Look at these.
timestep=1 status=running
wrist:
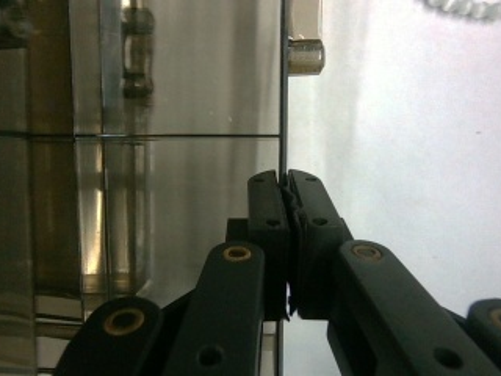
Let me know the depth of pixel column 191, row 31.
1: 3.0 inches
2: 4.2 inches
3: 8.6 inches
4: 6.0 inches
4
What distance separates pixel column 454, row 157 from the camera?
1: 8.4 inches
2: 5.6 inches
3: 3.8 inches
2
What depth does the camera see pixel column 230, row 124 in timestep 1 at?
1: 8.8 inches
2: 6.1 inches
2
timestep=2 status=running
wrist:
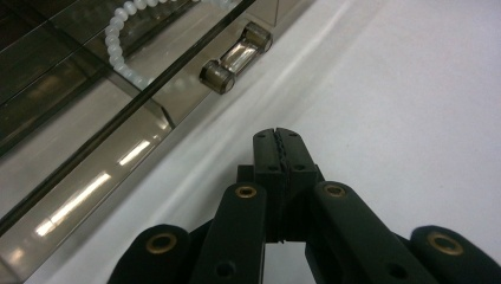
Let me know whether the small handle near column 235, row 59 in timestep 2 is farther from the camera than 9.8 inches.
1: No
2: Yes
1
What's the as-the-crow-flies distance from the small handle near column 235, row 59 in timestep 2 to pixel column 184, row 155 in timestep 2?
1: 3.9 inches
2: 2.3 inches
2
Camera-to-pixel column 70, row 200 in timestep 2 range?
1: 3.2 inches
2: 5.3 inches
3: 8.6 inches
1
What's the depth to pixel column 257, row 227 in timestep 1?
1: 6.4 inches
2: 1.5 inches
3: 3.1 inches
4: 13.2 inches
3
